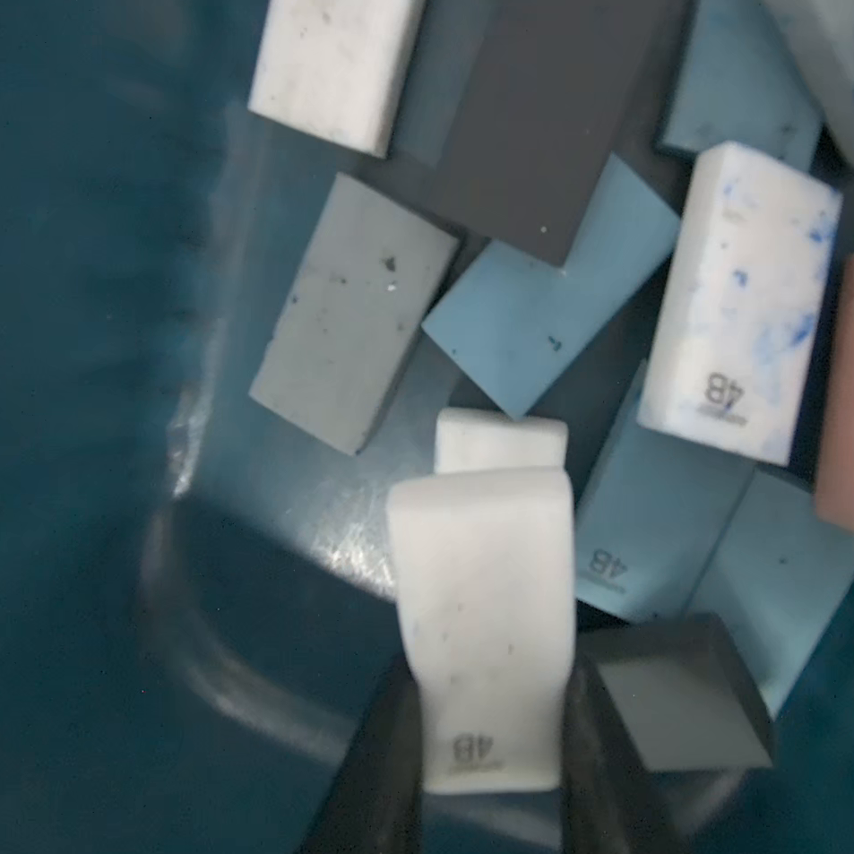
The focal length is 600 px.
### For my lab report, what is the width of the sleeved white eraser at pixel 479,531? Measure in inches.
0.9 inches

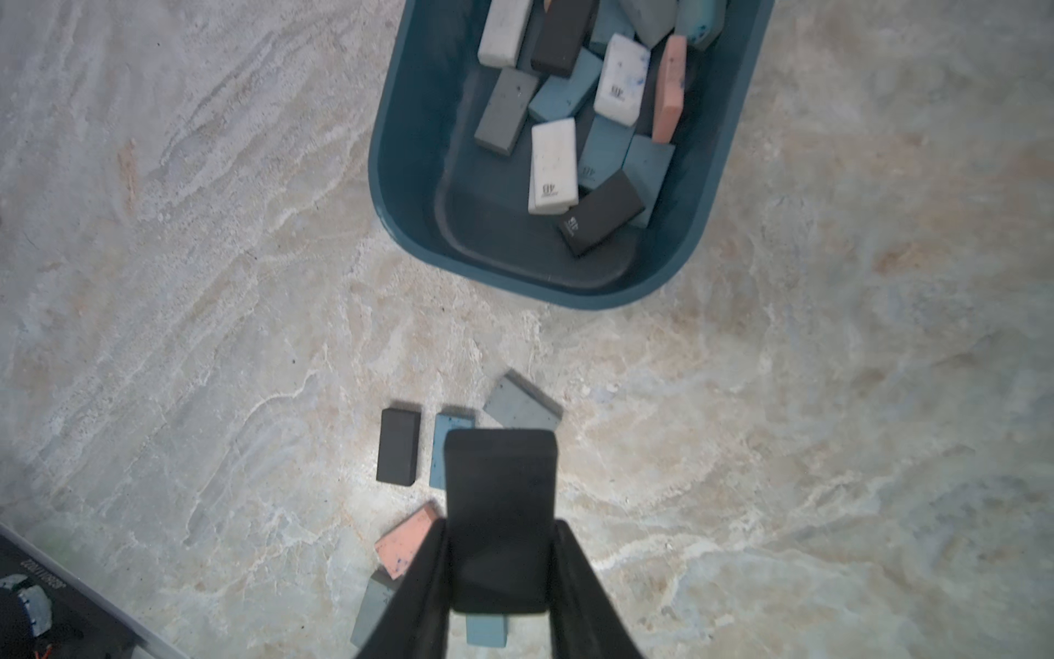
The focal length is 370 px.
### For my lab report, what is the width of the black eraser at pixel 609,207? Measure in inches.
1.0 inches

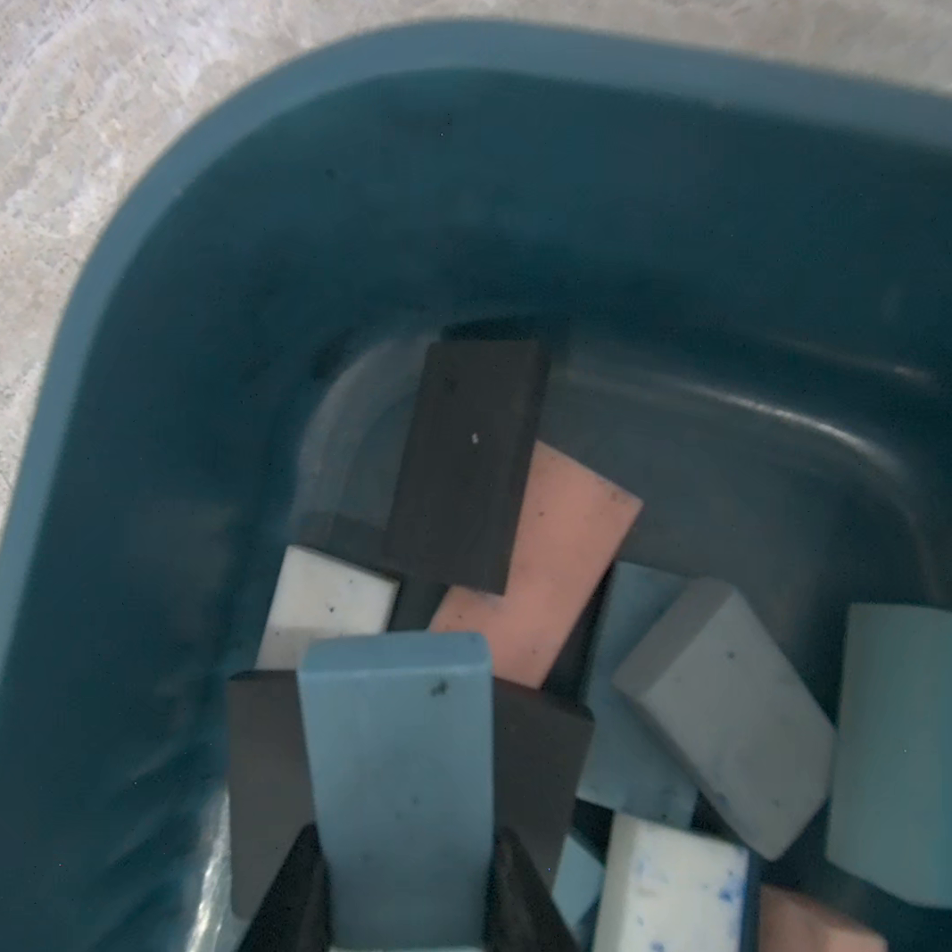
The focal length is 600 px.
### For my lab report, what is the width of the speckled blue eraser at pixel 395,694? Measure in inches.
0.9 inches

